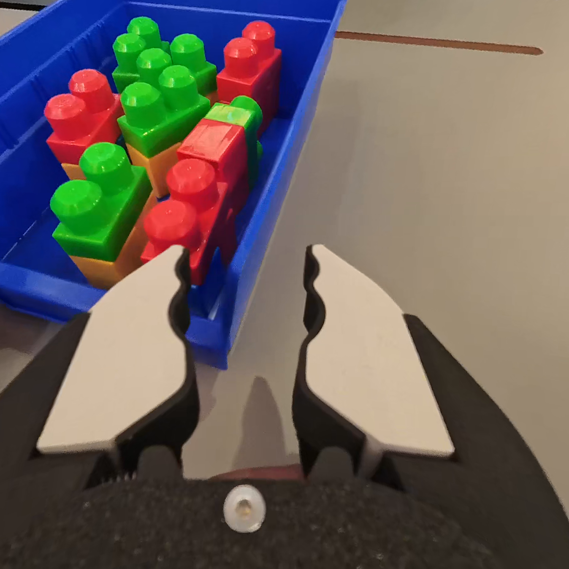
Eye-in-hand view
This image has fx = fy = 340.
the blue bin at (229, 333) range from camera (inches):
6
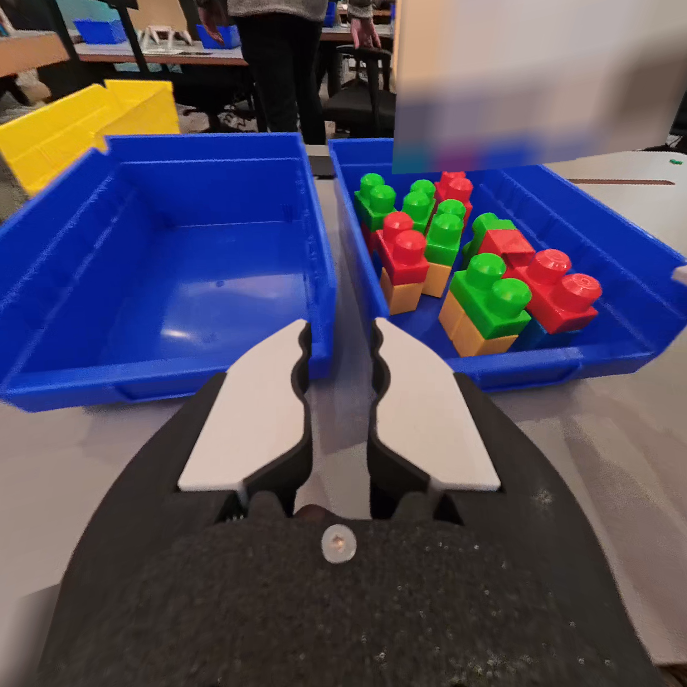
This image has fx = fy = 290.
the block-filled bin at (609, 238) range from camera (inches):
9
